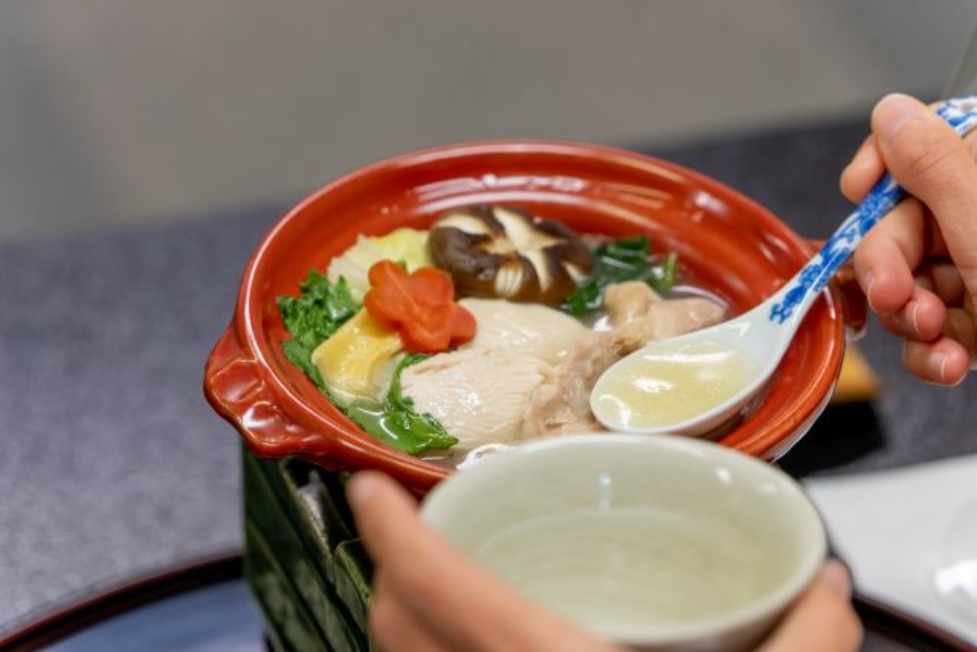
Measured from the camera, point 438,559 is 0.374 m away.
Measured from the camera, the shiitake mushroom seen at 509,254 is 0.557 m away.
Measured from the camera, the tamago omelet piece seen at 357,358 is 0.526 m away.
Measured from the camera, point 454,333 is 0.533 m away.
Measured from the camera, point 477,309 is 0.545 m away.
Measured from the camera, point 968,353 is 0.561 m away.
